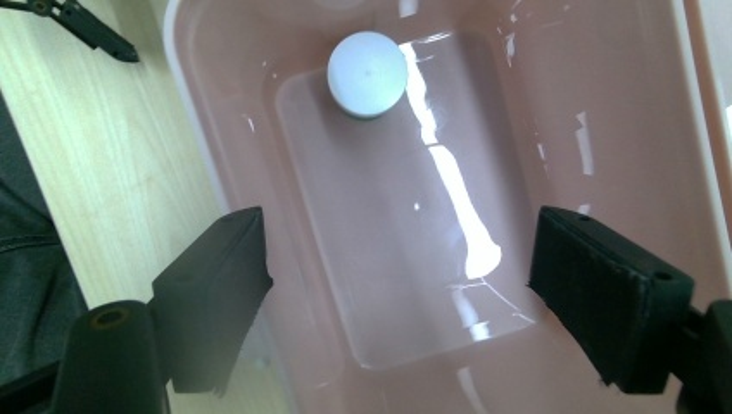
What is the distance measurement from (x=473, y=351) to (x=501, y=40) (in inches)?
8.11

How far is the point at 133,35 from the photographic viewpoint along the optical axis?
0.24 m

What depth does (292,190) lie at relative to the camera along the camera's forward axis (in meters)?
0.24

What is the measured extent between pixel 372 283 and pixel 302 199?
0.07 metres

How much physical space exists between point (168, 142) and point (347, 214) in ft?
0.41

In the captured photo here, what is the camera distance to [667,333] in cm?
6.5

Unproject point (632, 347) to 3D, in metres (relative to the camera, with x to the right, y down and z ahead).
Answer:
(0.048, 0.025, 0.067)

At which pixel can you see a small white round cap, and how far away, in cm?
(368, 73), 18.6 cm

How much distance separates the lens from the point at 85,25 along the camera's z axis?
0.20 meters

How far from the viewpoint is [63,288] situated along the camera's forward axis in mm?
337

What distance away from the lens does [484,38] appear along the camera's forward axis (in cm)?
23.7

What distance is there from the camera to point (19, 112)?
9.36 inches

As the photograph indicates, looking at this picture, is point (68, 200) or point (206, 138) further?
point (68, 200)

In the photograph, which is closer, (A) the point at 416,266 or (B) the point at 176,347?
(B) the point at 176,347

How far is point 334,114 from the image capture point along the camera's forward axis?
0.24m

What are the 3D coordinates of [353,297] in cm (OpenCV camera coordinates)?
(-0.8, 6.1, 25.4)

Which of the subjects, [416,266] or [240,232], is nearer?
[240,232]

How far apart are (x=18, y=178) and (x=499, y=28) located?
0.40m
